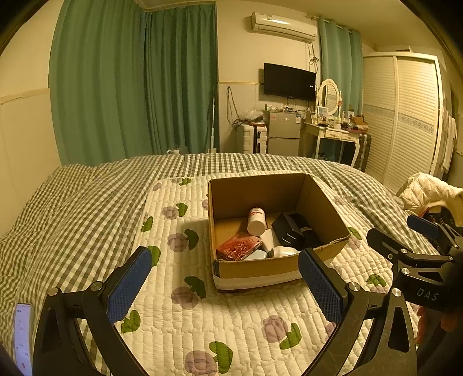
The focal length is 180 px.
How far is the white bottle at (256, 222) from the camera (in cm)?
33.2
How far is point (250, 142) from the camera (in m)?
1.853
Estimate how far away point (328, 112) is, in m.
1.942
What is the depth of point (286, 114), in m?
1.757
